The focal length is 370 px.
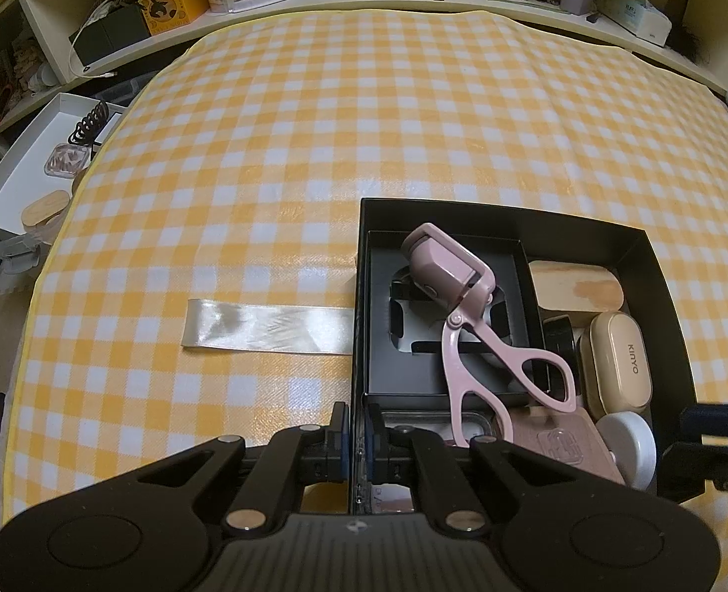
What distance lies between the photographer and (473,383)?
0.566 feet

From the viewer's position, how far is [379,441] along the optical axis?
0.342 feet

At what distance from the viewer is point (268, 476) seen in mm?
73

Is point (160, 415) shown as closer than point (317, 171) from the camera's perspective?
Yes

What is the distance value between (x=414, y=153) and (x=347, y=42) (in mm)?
232

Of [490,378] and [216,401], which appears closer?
[490,378]

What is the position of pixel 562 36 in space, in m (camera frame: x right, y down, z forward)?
(0.321, -0.433, 0.430)

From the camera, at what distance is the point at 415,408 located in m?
0.181

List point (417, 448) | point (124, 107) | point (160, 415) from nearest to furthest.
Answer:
point (417, 448) → point (160, 415) → point (124, 107)

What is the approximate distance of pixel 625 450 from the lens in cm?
15.0

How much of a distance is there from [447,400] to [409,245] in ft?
0.273

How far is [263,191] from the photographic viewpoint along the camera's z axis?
0.288 metres

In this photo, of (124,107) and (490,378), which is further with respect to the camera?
(124,107)

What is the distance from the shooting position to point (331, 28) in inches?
16.48

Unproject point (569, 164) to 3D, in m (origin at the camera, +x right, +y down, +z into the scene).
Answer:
(0.199, -0.131, 0.305)

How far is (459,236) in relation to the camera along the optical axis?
221 millimetres

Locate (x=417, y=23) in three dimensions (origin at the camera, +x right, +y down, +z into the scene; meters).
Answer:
(0.075, -0.390, 0.420)

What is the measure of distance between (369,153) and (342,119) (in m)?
0.055

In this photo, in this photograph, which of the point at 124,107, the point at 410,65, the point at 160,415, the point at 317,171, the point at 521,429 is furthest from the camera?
the point at 124,107

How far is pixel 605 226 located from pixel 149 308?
32.4cm

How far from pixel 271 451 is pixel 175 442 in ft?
0.524

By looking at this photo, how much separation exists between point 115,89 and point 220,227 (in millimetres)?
567

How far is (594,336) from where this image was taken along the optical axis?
207 mm
